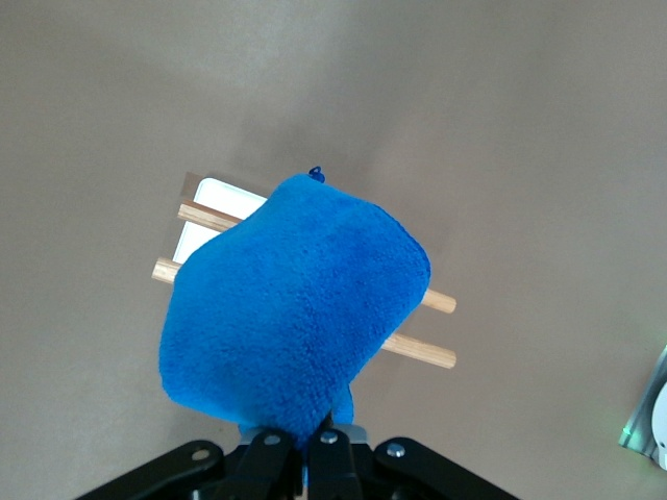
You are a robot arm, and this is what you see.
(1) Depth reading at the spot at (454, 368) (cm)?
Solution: About 47.9 cm.
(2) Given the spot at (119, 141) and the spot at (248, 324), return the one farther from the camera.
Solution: The spot at (119, 141).
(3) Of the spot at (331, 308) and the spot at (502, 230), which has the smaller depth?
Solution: The spot at (331, 308).
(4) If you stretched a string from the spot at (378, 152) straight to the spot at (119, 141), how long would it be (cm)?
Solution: About 24.7 cm.
